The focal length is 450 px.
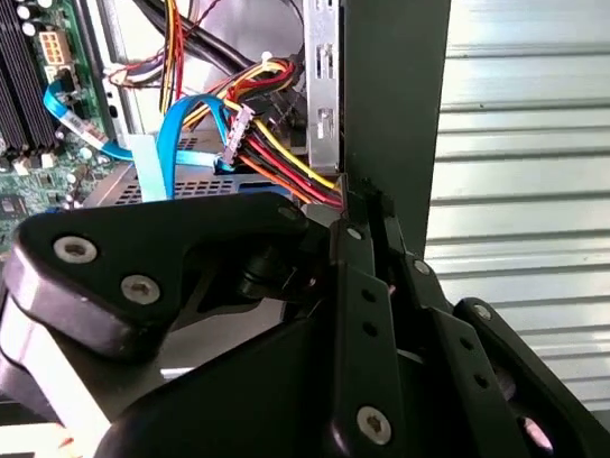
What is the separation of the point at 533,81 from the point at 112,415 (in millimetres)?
359

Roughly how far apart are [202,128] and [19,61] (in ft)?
0.39

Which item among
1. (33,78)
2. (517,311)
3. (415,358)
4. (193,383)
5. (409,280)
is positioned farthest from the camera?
(517,311)

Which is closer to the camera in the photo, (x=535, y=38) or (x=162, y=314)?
(x=162, y=314)

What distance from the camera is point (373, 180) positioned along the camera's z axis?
6.87 inches

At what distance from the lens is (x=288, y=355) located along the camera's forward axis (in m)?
0.08

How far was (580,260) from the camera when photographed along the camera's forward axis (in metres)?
0.41

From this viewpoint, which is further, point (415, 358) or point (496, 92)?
point (496, 92)

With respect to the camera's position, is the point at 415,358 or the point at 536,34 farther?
the point at 536,34

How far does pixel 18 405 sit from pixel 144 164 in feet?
0.57

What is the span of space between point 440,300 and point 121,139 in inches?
11.32

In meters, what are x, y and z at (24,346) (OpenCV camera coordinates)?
(-0.047, 0.020, 0.075)

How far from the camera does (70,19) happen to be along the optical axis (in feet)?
0.93

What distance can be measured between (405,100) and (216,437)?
0.435 ft

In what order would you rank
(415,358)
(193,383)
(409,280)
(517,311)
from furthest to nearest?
(517,311) → (409,280) → (415,358) → (193,383)

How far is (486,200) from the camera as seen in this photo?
378 mm

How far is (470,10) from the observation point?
11.93 inches

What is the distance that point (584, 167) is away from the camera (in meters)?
0.36

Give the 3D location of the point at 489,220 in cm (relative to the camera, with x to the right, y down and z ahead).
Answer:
(16.4, -0.7, 38.8)

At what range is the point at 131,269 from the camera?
0.08 meters

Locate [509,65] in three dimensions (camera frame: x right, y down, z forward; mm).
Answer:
(151, -121, 322)

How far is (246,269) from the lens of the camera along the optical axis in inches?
4.37

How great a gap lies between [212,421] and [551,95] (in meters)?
0.36
